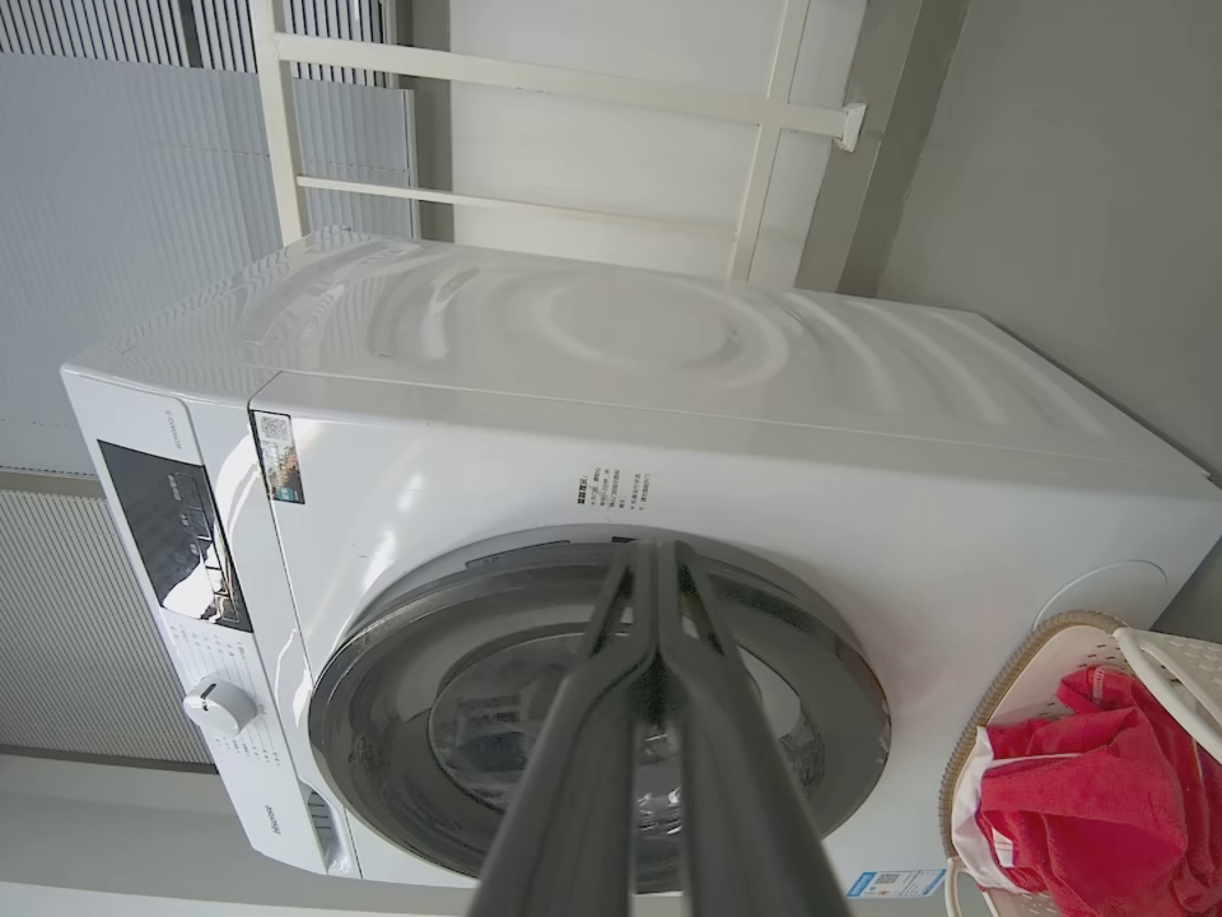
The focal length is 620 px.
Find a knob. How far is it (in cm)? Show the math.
Pixel: (222, 711)
Edge pixels: (196, 684), (241, 729)
Apparent span = √((241 - 196)² + (729 - 684)²) = 64 px
True span ≈ 5.5 cm
Depth = focal length · true span / apparent span = 620 · 5.5 / 64 = 53.3 cm
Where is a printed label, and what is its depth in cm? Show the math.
Pixel: (273, 424)
Edge pixels: (270, 412), (287, 501)
Apparent span = √((287 - 270)² + (501 - 412)²) = 91 px
True span ≈ 6.2 cm
Depth = focal length · true span / apparent span = 620 · 6.2 / 91 = 42.2 cm
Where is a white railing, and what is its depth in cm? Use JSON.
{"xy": [765, 110], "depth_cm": 111.1}
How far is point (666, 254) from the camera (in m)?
1.293
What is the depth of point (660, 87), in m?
1.115
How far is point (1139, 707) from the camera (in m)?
0.441
